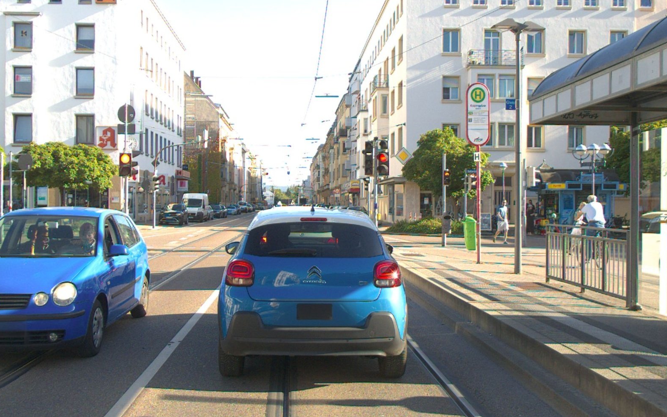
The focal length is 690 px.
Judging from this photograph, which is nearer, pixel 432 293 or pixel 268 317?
pixel 268 317

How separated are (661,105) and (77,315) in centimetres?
698

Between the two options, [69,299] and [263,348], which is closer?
[263,348]

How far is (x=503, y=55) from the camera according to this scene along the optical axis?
4909 cm

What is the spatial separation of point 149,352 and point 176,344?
0.46 meters

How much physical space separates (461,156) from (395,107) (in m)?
15.9

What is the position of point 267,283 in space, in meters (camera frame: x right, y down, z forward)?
(-0.55, 0.60, 5.79)

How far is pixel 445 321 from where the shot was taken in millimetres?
9124

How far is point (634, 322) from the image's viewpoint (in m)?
7.38

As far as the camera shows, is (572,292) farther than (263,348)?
Yes

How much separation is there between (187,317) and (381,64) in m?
55.0

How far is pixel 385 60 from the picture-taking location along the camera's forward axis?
59.5 metres

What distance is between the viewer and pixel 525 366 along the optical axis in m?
6.12

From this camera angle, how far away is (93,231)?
8.44 meters

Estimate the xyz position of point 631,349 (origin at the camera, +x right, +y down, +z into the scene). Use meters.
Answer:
(2.49, 1.12, 5.83)

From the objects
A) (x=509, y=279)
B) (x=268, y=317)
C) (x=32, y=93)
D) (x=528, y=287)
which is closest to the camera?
(x=268, y=317)

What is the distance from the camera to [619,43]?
273 inches

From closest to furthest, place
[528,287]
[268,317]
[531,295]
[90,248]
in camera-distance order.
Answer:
[268,317]
[90,248]
[531,295]
[528,287]

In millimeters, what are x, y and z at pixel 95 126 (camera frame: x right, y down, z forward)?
(-16567, -5442, 47351)

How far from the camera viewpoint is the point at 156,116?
197 feet

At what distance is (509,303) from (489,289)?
1.42 meters

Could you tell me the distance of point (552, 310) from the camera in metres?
8.06

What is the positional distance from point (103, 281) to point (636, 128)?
658cm
